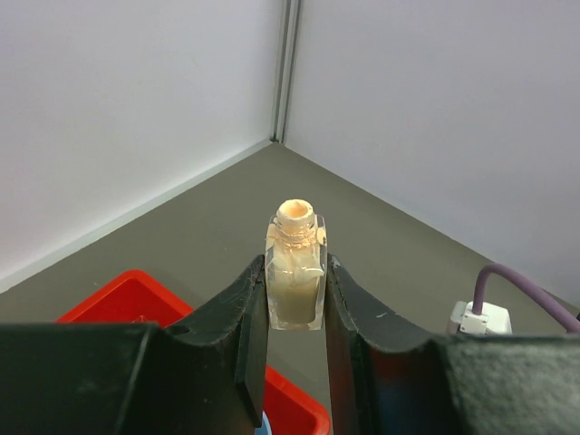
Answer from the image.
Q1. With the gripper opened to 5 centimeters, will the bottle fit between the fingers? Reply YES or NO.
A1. YES

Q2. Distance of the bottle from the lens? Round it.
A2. About 11 centimeters

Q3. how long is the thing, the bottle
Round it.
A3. About 5 centimeters

